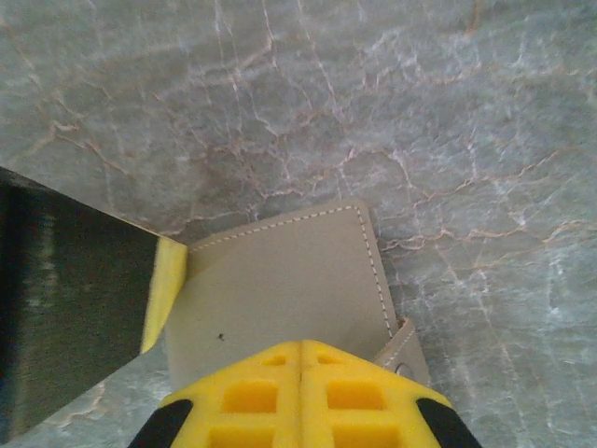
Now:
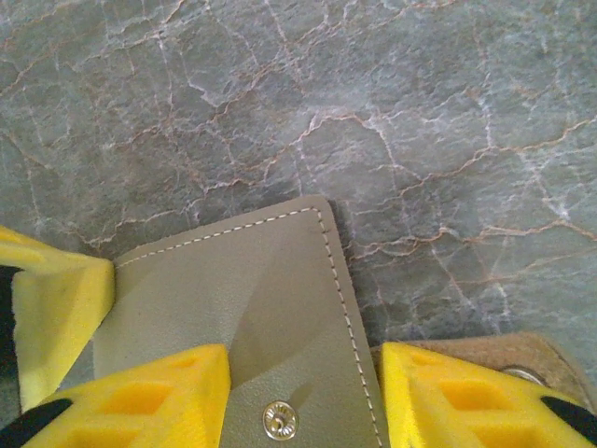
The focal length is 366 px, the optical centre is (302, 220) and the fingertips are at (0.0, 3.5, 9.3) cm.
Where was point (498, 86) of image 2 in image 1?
[480, 137]
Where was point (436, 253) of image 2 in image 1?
[438, 248]
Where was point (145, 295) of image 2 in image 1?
[216, 273]
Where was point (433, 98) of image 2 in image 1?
[437, 142]
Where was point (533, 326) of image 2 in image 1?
[503, 299]
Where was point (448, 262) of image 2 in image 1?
[446, 254]
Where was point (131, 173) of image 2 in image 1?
[202, 180]
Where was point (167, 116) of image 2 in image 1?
[236, 139]
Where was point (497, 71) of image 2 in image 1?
[480, 128]
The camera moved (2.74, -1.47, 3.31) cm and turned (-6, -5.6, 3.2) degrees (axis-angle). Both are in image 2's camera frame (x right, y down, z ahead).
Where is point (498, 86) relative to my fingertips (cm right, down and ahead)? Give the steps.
In image 1: (480, 137)
Lens distortion: small
Without the rotation = (480, 137) rotated by (6, 5.6, -3.2) degrees = (527, 78)
Parallax in x = 527 - 498 = 29 px
Pixels from centre = 527 - 302 = 225 px
Depth = (focal length × move right - pixels from centre × move ahead) / parallax = (366 × 2.74 - 225 × 3.31) / 29 = (1002.84 - 744.75) / 29 = 258.09 / 29 = 8.9 cm
Right of the camera = (x - centre x) × depth / focal length = (498 - 302) × 8.9 / 366 = 4.8 cm
Down from the camera = (y - centre y) × depth / focal length = (86 - 220) × 8.9 / 366 = -3.3 cm
Offset = (right, down, depth) - fingertips = (4.8, -3.3, 8.9) - (0.0, 3.5, 9.3) = (4.8, -6.8, -0.4) cm
Between the fingers? no
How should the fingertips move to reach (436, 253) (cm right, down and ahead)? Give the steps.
In image 1: (438, 248)
Lens distortion: small
Without the rotation = (438, 248) rotated by (6, 5.6, -3.2) degrees = (480, 201)
Parallax in y = 201 - 253 = -52 px
Pixels from centre = 201 - 220 = -19 px
Depth = (focal length × move down - pixels from centre × move ahead) / parallax = (366 × (-1.47) - (-19) × 3.31) / (-52) = (-538.02 - (-62.89)) / (-52) = -475.13 / (-52) = 9.1 cm
Right of the camera = (x - centre x) × depth / focal length = (436 - 302) × 9.1 / 366 = 3.3 cm
Down from the camera = (y - centre y) × depth / focal length = (253 - 220) × 9.1 / 366 = 0.8 cm
Offset = (right, down, depth) - fingertips = (3.3, 0.8, 9.1) - (0.0, 3.5, 9.3) = (3.3, -2.7, -0.2) cm
Between the fingers? no
